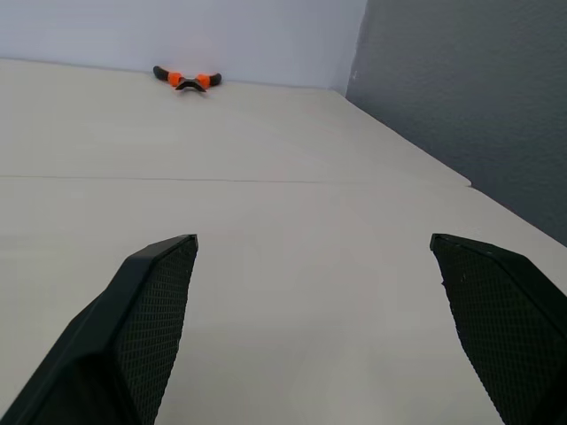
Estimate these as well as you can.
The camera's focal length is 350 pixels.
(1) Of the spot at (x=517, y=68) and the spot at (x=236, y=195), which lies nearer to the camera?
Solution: the spot at (x=236, y=195)
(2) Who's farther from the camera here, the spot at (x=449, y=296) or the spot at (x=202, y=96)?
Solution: the spot at (x=202, y=96)
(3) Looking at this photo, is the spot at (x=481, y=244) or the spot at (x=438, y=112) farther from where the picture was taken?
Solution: the spot at (x=438, y=112)
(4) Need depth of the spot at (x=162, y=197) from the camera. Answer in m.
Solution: 0.278 meters
